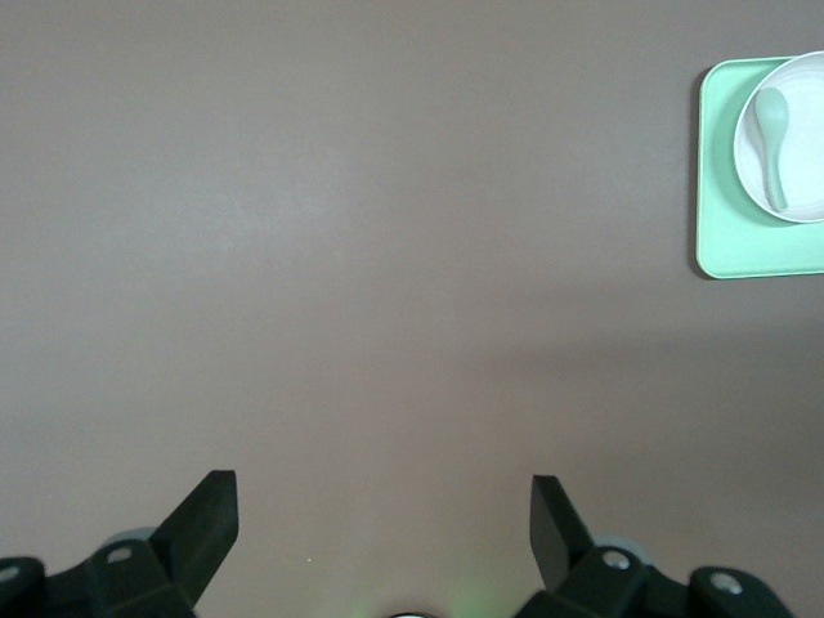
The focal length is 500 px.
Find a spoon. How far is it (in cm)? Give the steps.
Pixel: (770, 103)
Edges: (768, 87), (783, 209)
Apparent span = sqrt((783 - 768)^2 + (209 - 87)^2) = 123 px
Actual span: about 14.7 cm
Depth = focal length * actual span / apparent span = 500 * 14.7 / 123 = 59.8 cm
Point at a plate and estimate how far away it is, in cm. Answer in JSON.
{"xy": [800, 77], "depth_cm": 59.8}
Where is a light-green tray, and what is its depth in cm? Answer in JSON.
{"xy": [742, 241], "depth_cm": 63.6}
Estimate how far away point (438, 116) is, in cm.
62.2
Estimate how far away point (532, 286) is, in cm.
65.2
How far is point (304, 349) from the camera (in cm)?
66.4
